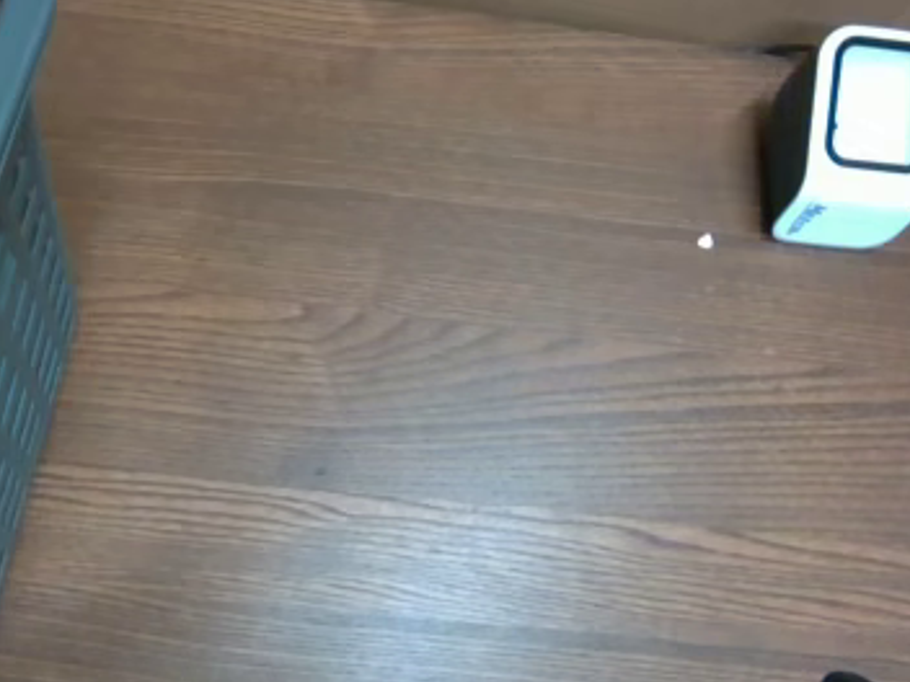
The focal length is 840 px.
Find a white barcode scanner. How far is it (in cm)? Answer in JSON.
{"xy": [854, 130], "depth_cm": 54.5}
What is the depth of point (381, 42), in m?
0.618
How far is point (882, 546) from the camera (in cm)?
54.1
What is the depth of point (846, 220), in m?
0.567
